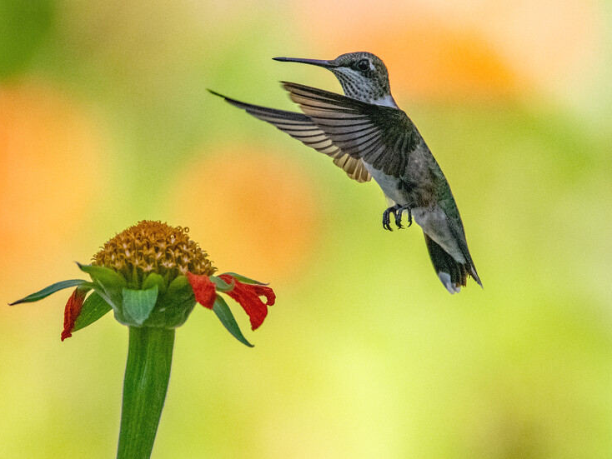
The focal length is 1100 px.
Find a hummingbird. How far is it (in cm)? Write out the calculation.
Location: (378, 154)
Opposite edges: (288, 57), (480, 285)
Size in the image = √((480 − 288)² + (285 − 57)²) = 298 px
Real size ≈ 8.1 cm
Distance from the camera = focal length × real size ÷ size in the image = 1100 × 8.1 ÷ 298 = 29.9 cm
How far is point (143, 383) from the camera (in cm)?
24.9
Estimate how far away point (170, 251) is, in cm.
26.0
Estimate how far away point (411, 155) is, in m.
0.304
